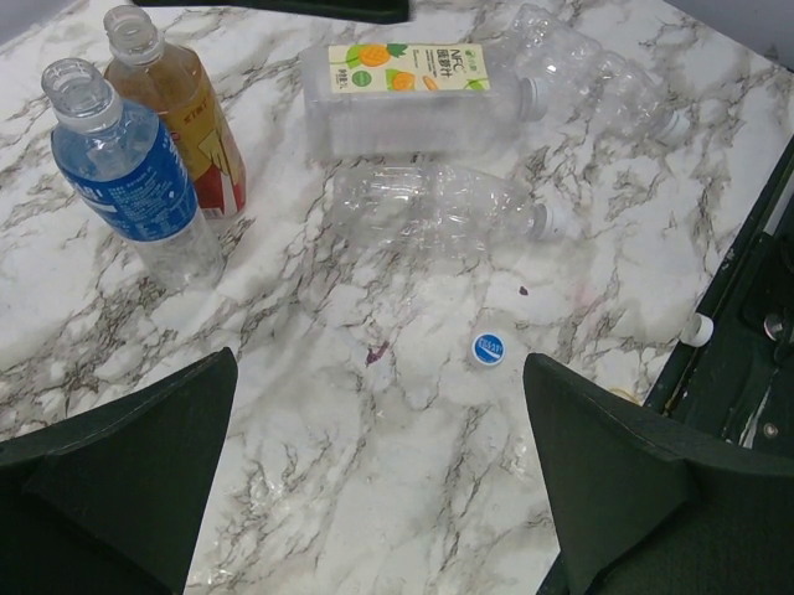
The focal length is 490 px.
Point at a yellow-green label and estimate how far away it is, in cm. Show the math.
Location: (374, 67)
Endpoints: (330, 68), (484, 66)
Size in the image = sqrt((484 - 330)^2 + (68 - 66)^2) = 154 px
Physical size: about 13.6 cm
Depth = focal length * physical size / size in the image = 490 * 13.6 / 154 = 43.3 cm
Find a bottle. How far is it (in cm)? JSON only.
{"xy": [114, 151], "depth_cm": 26.4}
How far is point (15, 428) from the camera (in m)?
0.37
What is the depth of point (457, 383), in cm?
41.2
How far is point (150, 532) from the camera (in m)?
0.10
